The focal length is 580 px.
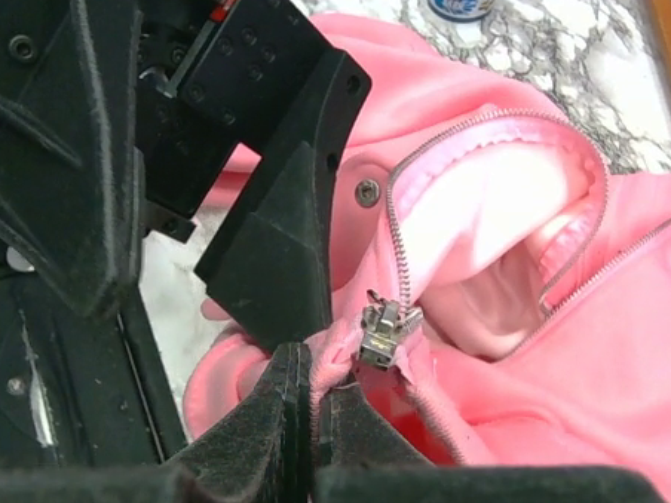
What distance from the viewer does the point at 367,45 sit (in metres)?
0.43

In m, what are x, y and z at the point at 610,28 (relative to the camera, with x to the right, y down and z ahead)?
(0.260, -0.210, 0.554)

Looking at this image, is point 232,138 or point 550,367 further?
point 550,367

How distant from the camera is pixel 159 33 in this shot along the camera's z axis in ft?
0.64

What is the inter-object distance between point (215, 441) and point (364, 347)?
4.4 cm

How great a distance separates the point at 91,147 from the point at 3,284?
0.36 metres

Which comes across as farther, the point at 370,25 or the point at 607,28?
the point at 607,28

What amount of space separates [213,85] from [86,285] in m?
0.10

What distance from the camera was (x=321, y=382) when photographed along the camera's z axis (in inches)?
4.56

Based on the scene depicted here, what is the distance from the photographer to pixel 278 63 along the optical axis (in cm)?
21.1

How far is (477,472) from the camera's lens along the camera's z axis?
0.104 feet

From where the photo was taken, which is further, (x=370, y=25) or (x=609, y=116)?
(x=609, y=116)

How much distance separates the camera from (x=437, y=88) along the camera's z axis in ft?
1.42

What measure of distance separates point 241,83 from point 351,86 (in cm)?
4.2

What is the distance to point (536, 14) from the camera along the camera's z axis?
56.2cm

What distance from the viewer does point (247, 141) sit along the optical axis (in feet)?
0.71

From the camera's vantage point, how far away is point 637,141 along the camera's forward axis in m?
0.49

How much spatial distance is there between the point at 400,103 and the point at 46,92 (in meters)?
0.31

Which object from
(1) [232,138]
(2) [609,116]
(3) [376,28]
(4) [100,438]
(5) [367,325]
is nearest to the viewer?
(5) [367,325]

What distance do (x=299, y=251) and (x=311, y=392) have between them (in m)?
0.08

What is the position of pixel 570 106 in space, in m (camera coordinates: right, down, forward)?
(0.206, -0.127, 0.511)

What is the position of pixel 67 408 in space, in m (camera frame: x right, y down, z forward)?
(-0.184, 0.108, 0.394)

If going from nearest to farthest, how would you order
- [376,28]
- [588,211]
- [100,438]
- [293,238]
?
[293,238], [588,211], [100,438], [376,28]
